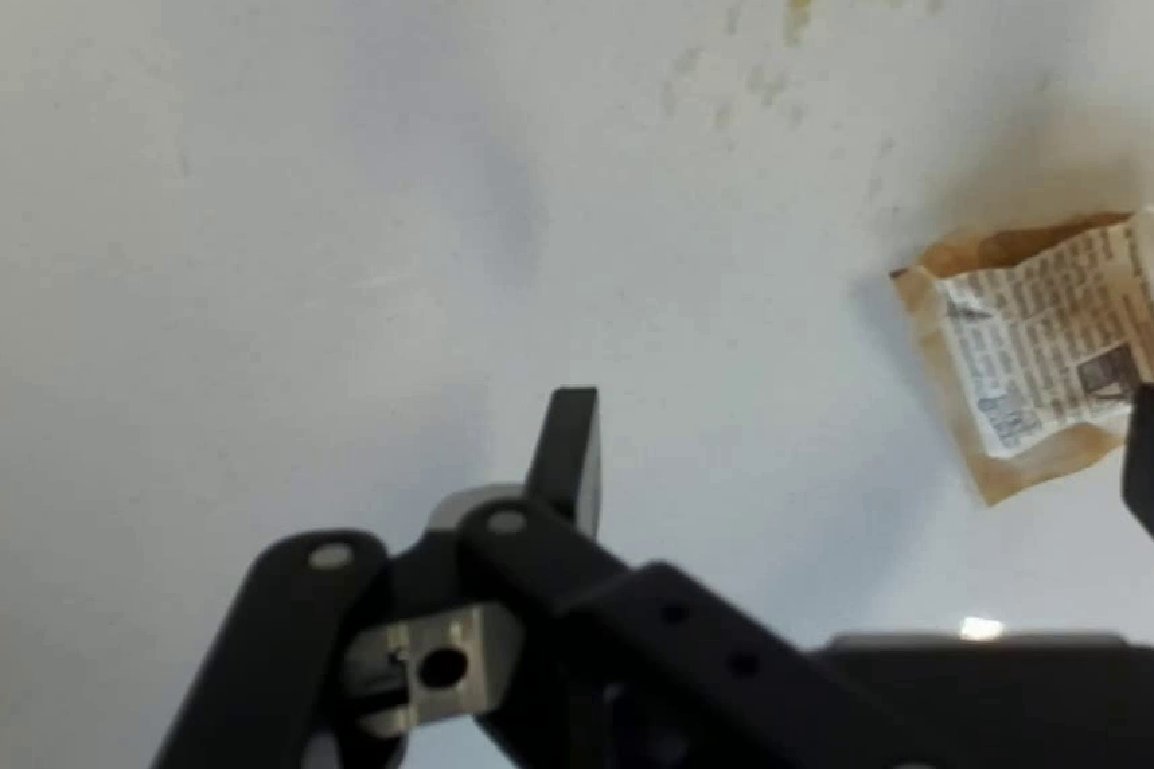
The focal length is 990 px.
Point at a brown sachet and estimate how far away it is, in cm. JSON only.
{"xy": [1034, 354], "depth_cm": 18.0}
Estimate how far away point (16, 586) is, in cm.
19.7
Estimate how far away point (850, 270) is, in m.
0.182
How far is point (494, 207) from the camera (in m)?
0.178
